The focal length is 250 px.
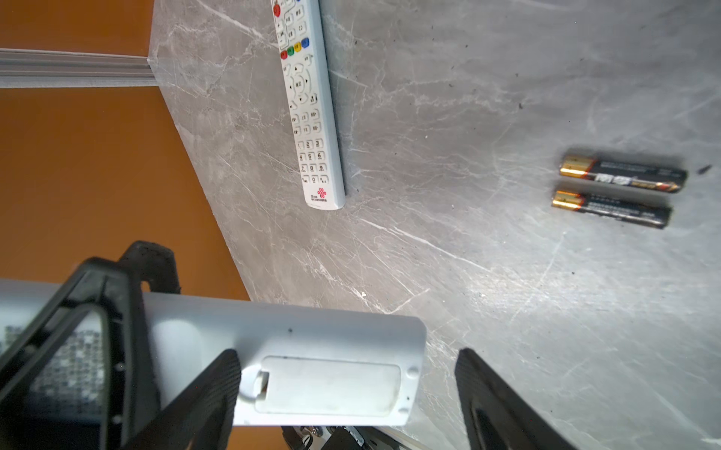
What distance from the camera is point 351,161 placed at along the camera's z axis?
244 millimetres

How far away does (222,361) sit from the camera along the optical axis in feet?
0.278

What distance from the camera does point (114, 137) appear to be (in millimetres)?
513

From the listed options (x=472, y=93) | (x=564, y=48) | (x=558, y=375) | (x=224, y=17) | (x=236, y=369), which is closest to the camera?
(x=236, y=369)

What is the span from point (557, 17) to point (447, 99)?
0.202 feet

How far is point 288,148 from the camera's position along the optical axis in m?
0.305

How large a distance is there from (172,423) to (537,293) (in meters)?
0.201

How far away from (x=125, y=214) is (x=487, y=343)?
2.113ft

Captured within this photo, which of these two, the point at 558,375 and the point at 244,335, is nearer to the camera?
the point at 244,335

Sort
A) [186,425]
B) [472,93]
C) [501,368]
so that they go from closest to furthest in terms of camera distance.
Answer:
[186,425]
[472,93]
[501,368]

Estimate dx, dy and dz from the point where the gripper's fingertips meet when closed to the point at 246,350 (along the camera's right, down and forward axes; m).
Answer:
(-0.040, -0.002, 0.004)

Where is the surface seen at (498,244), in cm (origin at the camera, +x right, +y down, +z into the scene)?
(10.2, 1.7, 17.7)

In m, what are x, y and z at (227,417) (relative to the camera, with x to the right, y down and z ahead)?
(-0.042, 0.063, 0.085)

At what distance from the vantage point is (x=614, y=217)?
0.416ft

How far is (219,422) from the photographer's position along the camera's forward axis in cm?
8.1

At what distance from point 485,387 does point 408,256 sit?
162 mm

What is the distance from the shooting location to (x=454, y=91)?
16.5cm

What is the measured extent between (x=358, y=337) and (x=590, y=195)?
5.45 inches

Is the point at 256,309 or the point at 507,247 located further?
the point at 507,247

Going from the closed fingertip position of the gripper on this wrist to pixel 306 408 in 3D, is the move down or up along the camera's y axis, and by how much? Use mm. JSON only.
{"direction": "down", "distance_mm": 24}

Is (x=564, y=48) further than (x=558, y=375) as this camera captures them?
No

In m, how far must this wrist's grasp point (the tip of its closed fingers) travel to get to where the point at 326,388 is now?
0.022

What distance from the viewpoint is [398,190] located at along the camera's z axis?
0.218 metres

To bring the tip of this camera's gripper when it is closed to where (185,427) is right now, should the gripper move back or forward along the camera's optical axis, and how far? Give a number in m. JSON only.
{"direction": "back", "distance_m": 0.030}

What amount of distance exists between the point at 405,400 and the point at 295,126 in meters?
0.226

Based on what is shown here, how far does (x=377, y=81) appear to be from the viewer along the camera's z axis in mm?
198

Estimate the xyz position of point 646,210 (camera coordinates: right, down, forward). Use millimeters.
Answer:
(139, -3, 119)
